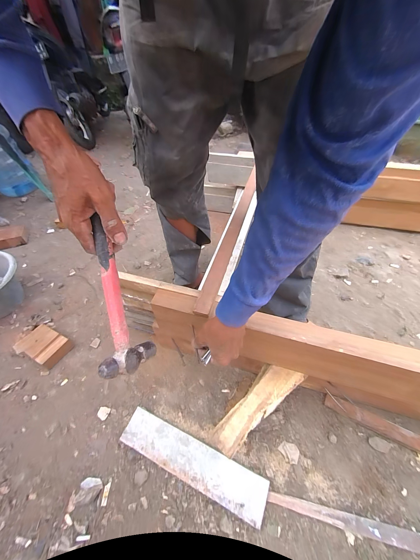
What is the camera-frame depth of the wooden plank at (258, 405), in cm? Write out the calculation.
Edge pixels: (288, 369), (215, 448)
Real span across the view ~ 23.6 cm
Span in pixels = sqrt((288 - 215)**2 + (448 - 369)**2) = 108 px
Focal length ~ 230 px
Distance from the camera = focal length * real span / span in pixels = 230 * 23.6 / 108 = 50.3 cm
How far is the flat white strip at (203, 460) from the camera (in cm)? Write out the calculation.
Edge pixels: (130, 419), (265, 507)
Real span across the view ~ 36.9 cm
Span in pixels = sqrt((265 - 130)**2 + (507 - 419)**2) = 161 px
Distance from the camera = focal length * real span / span in pixels = 230 * 36.9 / 161 = 52.7 cm
